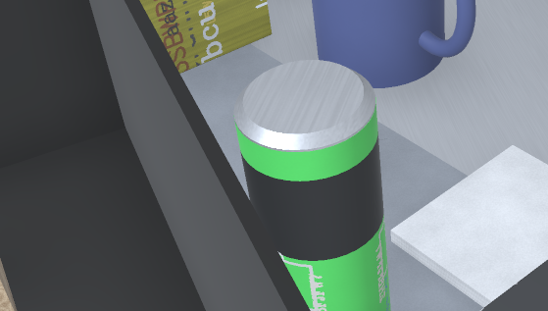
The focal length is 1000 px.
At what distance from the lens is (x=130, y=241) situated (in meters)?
0.51

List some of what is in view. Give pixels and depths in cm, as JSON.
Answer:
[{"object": "can", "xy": [322, 195], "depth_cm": 36.7}, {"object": "mug", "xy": [388, 9], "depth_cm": 55.7}, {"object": "tile", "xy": [508, 224], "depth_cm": 48.2}]

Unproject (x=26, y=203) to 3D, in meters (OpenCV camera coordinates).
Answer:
(-0.135, 0.026, 0.545)

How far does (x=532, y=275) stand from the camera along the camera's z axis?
36.6 cm

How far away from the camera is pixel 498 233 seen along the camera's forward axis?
47.8cm

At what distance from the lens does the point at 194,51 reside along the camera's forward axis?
0.62m

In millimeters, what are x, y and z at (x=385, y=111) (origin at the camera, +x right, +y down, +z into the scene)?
(64, -25, 574)

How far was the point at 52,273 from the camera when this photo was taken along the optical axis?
0.50 meters

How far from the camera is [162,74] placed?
33.0 centimetres

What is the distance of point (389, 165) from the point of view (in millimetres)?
537

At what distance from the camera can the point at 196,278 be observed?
460 millimetres
